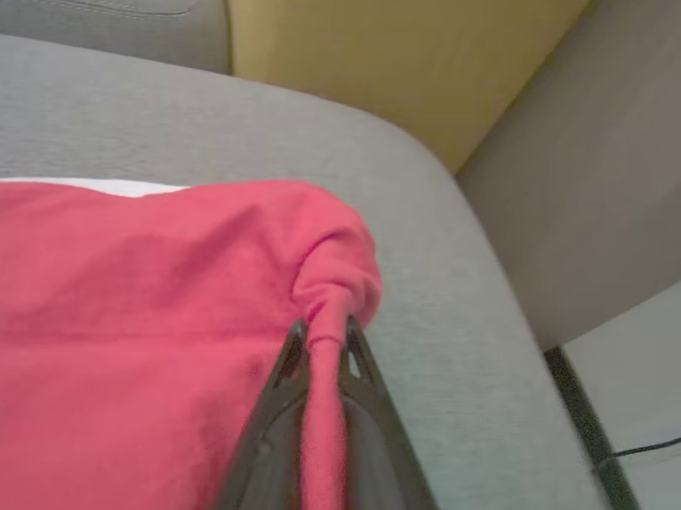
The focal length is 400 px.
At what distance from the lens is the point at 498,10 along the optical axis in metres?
0.375

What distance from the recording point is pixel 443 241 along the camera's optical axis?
262mm

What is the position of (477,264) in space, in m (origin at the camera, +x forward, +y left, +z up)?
(0.261, -0.087, -0.007)

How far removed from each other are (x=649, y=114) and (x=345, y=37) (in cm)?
28.6

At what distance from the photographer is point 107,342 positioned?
0.450ft

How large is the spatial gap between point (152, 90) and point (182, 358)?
19.1cm

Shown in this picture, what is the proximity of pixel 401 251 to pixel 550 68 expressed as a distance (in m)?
0.366

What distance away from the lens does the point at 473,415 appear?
185mm

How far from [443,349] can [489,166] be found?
1.342ft

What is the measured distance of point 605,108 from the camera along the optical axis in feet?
1.381

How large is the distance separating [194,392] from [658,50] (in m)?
0.478

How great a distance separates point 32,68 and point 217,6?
0.262 meters

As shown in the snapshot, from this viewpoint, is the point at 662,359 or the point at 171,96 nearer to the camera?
the point at 171,96

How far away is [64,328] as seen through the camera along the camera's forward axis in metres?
0.137

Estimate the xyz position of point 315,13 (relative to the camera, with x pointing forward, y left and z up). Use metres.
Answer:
(0.362, 0.022, 0.207)

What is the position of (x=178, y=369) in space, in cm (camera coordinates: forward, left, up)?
(13.2, 5.6, -4.0)

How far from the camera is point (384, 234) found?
9.46 inches

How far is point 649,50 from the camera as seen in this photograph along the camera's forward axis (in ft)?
1.272

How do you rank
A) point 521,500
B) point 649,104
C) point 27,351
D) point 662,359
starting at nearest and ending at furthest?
point 27,351 → point 521,500 → point 649,104 → point 662,359

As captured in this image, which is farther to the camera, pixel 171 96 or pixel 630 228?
pixel 630 228

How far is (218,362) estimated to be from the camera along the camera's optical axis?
0.441 ft

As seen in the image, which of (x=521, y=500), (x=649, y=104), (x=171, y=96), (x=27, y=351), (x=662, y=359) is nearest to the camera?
(x=27, y=351)

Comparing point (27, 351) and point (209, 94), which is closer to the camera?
point (27, 351)
